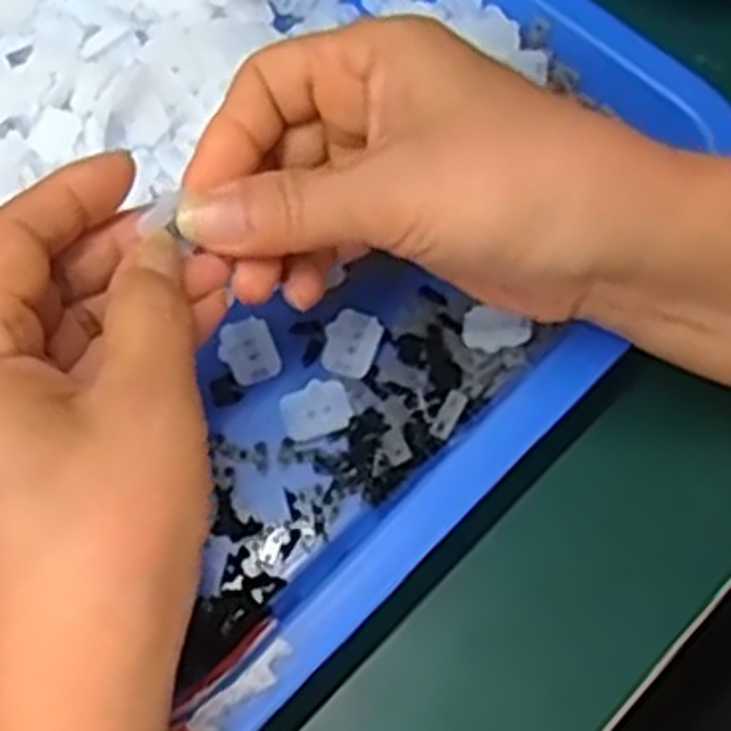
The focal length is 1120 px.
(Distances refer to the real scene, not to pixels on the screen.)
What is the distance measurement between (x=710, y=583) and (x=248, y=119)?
0.634ft

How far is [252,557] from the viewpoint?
0.337 metres

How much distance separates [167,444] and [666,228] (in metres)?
0.132

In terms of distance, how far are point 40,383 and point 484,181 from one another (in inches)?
4.55

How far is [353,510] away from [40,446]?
13.2 cm

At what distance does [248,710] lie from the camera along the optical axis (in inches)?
11.44

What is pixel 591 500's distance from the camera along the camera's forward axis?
0.354m

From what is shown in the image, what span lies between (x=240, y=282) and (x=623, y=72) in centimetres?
17.0

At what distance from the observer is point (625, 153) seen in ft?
0.913

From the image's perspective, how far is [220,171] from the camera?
299 millimetres

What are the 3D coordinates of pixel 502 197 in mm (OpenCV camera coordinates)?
(33, -41, 273)

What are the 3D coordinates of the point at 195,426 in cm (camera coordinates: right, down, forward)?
(-3.9, 1.3, 25.1)

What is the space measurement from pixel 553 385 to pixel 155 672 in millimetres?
150

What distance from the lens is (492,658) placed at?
336mm

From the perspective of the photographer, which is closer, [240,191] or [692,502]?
[240,191]

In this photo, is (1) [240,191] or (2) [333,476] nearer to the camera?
(1) [240,191]

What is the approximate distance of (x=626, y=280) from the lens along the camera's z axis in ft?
0.951

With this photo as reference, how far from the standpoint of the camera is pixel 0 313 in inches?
9.49

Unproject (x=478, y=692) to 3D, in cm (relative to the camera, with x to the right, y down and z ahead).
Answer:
(3.2, 9.3, 33.4)

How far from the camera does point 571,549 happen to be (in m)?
0.349
